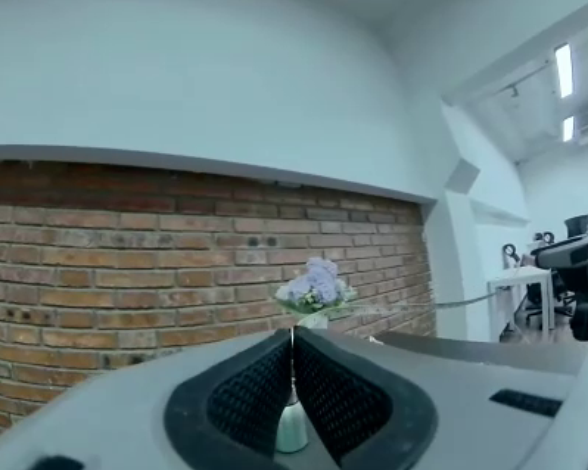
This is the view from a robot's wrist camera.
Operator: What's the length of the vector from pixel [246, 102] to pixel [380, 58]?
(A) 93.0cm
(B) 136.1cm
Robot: B
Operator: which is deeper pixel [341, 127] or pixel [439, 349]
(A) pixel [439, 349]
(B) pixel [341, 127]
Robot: B
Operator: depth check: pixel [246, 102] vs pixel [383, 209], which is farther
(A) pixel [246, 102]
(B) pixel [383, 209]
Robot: B
